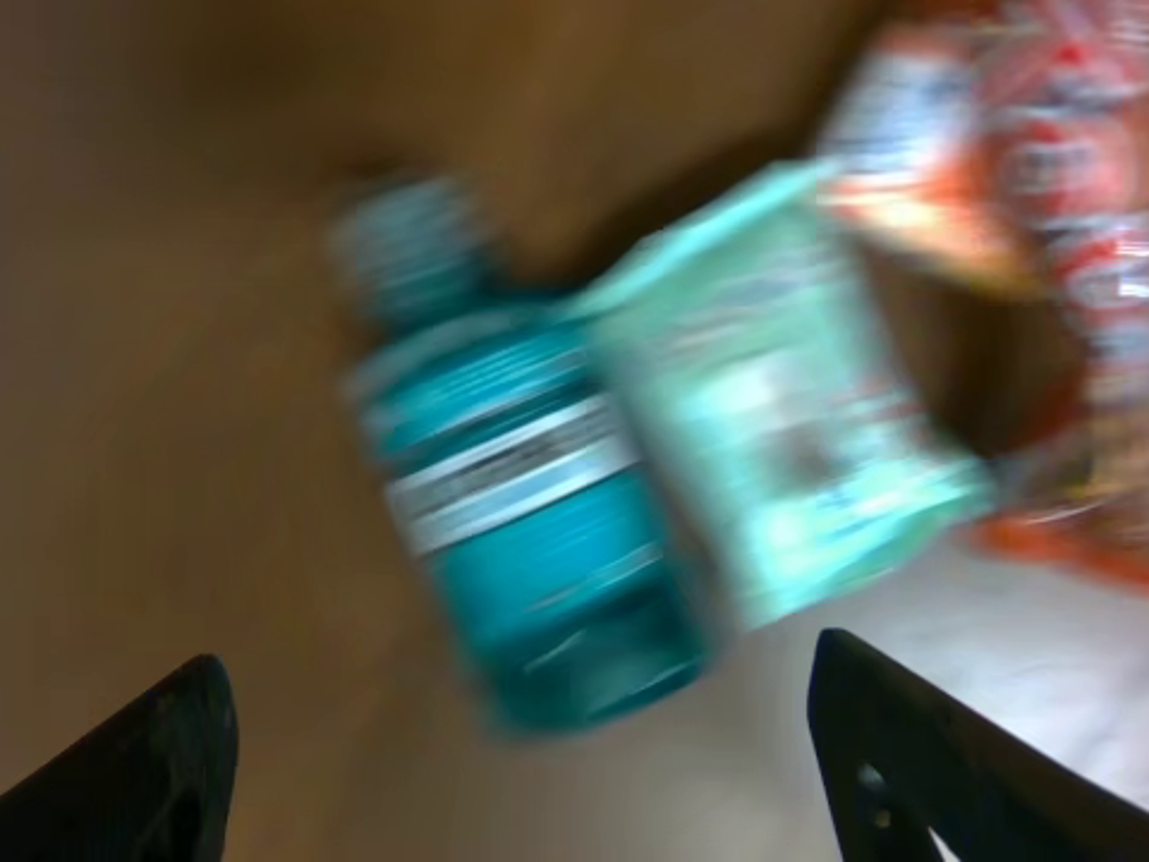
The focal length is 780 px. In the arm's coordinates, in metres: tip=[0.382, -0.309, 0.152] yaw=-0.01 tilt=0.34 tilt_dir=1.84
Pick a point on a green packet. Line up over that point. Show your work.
Green packet: pixel (783, 432)
Where the gripper would land: (550, 499)
Error right in the picture ≈ 0.067 m
Error up in the picture ≈ 0.021 m
Picture right, in the arm's axes = (cos(yaw), sin(yaw)) = (cos(-0.01), sin(-0.01)) = (1.000, -0.010)
Picture up, in the arm's axes = (-sin(yaw), cos(yaw)) = (0.010, 1.000)
Move = error right · picture right + error up · picture up = 0.067 · (1.000, -0.010) + 0.021 · (0.010, 1.000) = (0.067, 0.020) m
Target = tip + move = (0.382, -0.309) + (0.067, 0.020) = (0.449, -0.289) m
Length of the move = √(0.067² + 0.020²) = 0.070 m
Lined up before the move (within 0.02 m)? 0.070 ≥ 0.02, so no
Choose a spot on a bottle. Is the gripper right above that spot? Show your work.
Bottle: pixel (523, 518)
Where the gripper would land: (550, 499)
Error right in the picture ≈ -0.008 m
Error up in the picture ≈ -0.006 m
Picture right, in the arm's axes = (cos(yaw), sin(yaw)) = (cos(-0.01), sin(-0.01)) = (1.000, -0.010)
Picture up, in the arm's axes = (-sin(yaw), cos(yaw)) = (0.010, 1.000)
Move = error right · picture right + error up · picture up = -0.008 · (1.000, -0.010) + (-0.006) · (0.010, 1.000) = (-0.008, -0.006) m
Target = tip + move = (0.382, -0.309) + (-0.008, -0.006) = (0.374, -0.315) m
Length of the move = √((-0.008)² + (-0.006)²) = 0.010 m
Lined up (within 0.02 m)? 0.010 < 0.02, so yes
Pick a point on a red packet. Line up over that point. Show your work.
Red packet: pixel (1049, 264)
Where the gripper would land: (550, 499)
Error right in the picture ≈ 0.144 m
Error up in the picture ≈ 0.069 m
Picture right, in the arm's axes = (cos(yaw), sin(yaw)) = (cos(-0.01), sin(-0.01)) = (1.000, -0.010)
Picture up, in the arm's axes = (-sin(yaw), cos(yaw)) = (0.010, 1.000)
Move = error right · picture right + error up · picture up = 0.144 · (1.000, -0.010) + 0.069 · (0.010, 1.000) = (0.145, 0.068) m
Target = tip + move = (0.382, -0.309) + (0.145, 0.068) = (0.527, -0.241) m
Length of the move = √(0.145² + 0.068²) = 0.160 m
Lined up before the move (within 0.02 m)? 0.160 ≥ 0.02, so no
